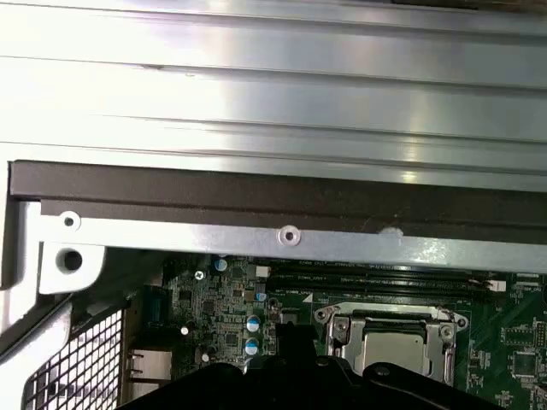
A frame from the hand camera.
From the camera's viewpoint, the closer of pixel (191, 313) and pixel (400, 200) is pixel (400, 200).
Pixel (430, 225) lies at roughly 3.0 inches from the camera.
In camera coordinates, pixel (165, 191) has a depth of 3.0 inches.
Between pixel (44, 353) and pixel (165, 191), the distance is 2.4 inches.
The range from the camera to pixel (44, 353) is 3.6 inches.
